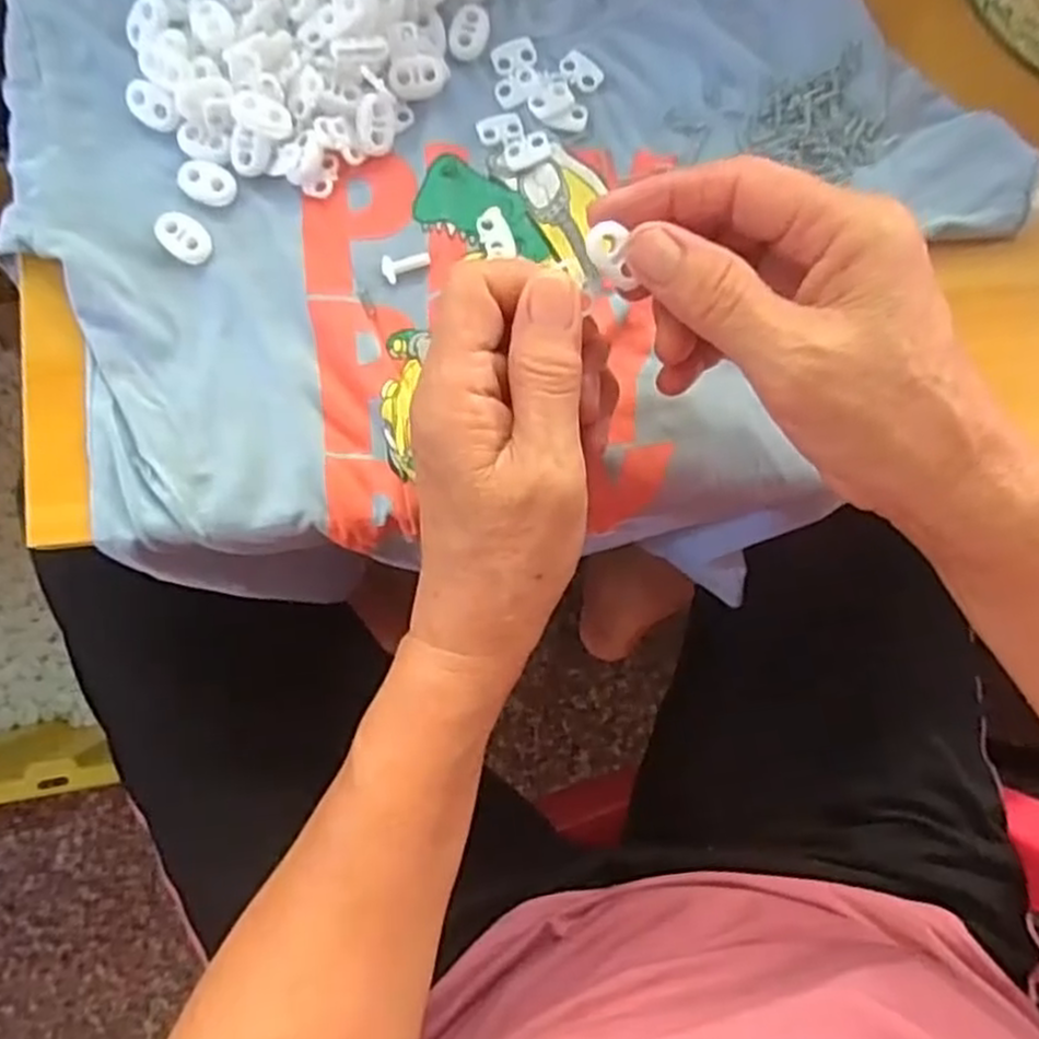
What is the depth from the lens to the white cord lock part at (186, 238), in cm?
32.0
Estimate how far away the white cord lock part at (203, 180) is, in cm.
32.4
